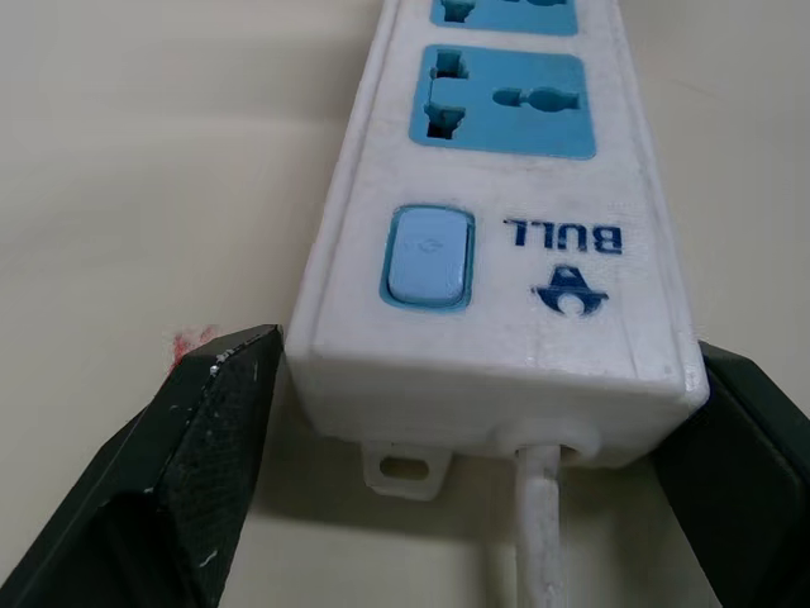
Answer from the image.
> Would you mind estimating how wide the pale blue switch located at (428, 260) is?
0.012 meters.
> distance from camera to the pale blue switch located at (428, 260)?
0.075 meters.
